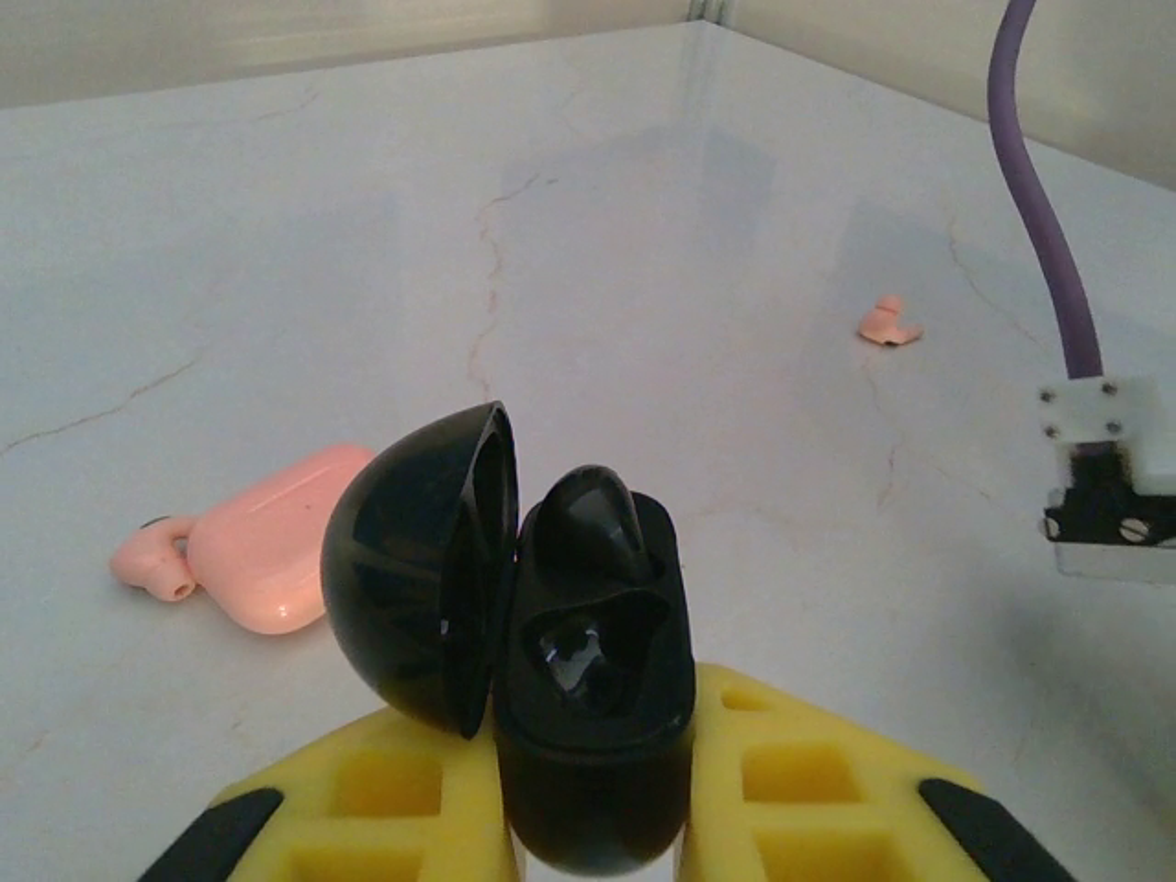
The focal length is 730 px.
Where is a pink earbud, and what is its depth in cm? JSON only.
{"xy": [155, 555], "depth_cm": 18.8}
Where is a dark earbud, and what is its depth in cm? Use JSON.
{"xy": [590, 524], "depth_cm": 8.8}
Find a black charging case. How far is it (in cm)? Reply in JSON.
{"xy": [598, 791], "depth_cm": 6.6}
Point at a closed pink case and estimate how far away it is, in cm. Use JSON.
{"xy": [274, 535], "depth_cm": 18.9}
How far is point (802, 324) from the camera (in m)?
0.336
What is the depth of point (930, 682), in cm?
20.2
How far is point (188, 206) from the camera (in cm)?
35.0
